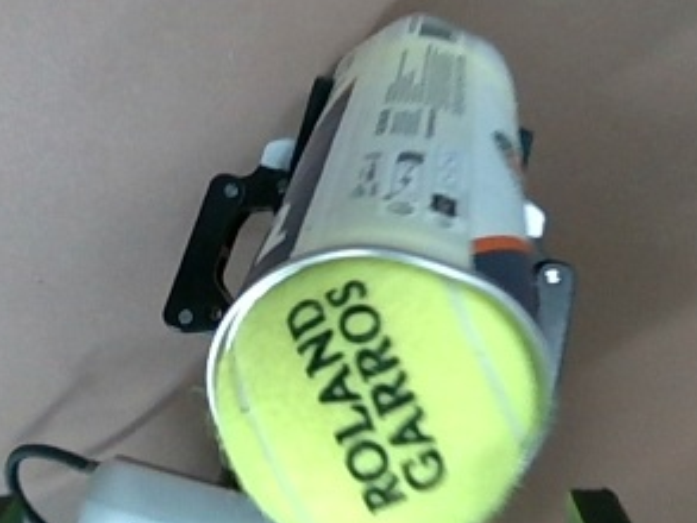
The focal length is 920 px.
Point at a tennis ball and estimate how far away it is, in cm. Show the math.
Pixel: (381, 393)
Edge pixels: (222, 441), (543, 364)
Span in the image = sqrt((543 - 222)^2 + (441 - 364)^2) = 330 px
True span: about 7.1 cm
Distance from the camera = focal length * true span / span in the image = 920 * 7.1 / 330 = 19.8 cm
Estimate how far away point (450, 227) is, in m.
0.21
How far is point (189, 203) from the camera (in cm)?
42.5
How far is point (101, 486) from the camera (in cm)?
24.8
